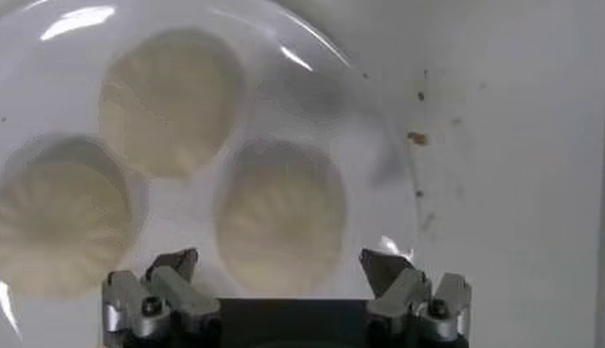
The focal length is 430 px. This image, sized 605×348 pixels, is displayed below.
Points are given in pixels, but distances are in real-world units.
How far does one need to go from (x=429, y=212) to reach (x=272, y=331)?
185 mm

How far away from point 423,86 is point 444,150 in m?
0.046

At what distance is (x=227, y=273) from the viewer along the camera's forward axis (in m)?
0.273

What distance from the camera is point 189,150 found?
0.859 feet

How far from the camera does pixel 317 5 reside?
28.0cm

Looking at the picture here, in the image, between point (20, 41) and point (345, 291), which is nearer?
point (20, 41)

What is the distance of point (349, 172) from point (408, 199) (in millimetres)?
45

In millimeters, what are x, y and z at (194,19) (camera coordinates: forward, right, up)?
(251, -65, 93)

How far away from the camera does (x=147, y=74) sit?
9.91 inches

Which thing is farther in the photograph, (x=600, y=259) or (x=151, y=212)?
(x=600, y=259)

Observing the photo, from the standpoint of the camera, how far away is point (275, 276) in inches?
11.01

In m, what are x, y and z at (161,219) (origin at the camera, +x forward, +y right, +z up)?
(0.261, -0.087, -0.028)

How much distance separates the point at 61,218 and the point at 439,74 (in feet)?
0.854

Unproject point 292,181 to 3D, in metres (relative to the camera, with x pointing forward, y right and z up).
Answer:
(0.277, -0.007, -0.004)

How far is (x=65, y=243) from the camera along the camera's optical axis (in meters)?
0.248

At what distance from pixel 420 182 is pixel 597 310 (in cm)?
16.8

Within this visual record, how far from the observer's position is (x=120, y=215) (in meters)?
0.255

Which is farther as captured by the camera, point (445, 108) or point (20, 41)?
point (445, 108)

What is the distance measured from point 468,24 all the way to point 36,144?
29.1 centimetres

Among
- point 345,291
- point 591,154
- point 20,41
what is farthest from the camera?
point 591,154

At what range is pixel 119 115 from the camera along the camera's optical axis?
0.251m

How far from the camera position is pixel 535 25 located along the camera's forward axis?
0.316 metres

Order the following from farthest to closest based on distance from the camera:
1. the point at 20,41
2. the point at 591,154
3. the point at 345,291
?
1. the point at 591,154
2. the point at 345,291
3. the point at 20,41
